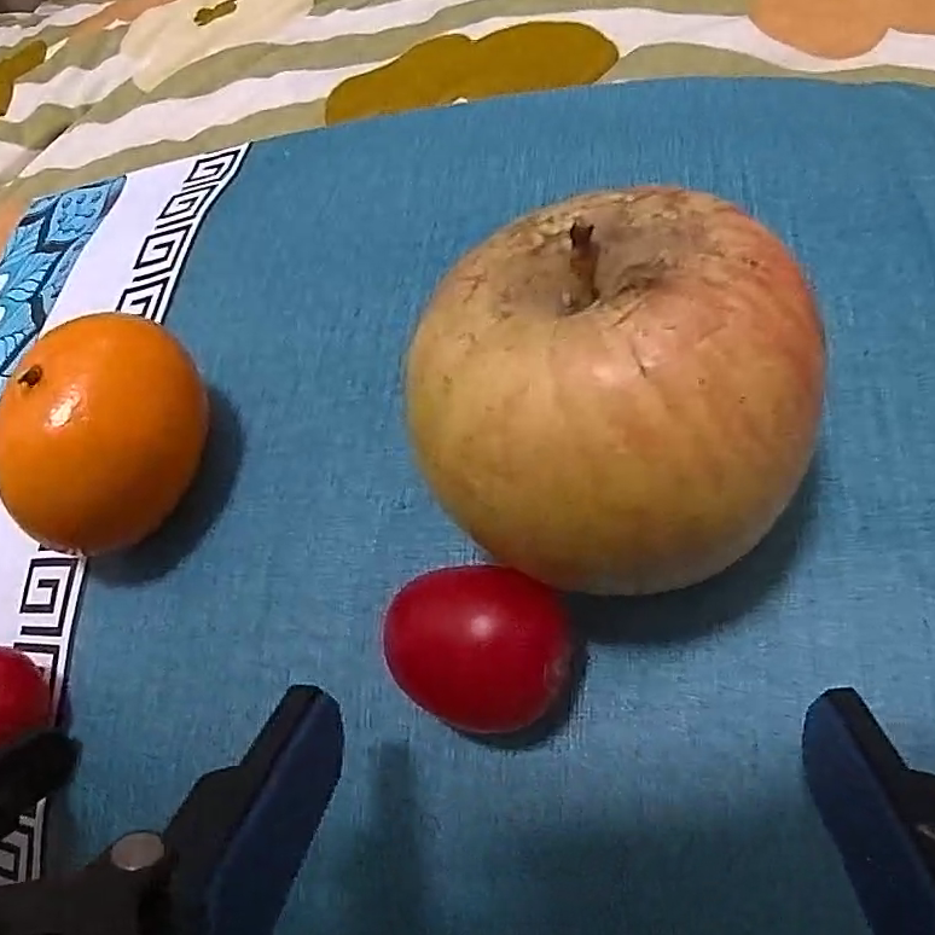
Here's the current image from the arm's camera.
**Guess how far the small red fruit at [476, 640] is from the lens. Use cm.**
12.2 cm.

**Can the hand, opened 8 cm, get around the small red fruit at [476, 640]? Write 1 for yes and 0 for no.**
1

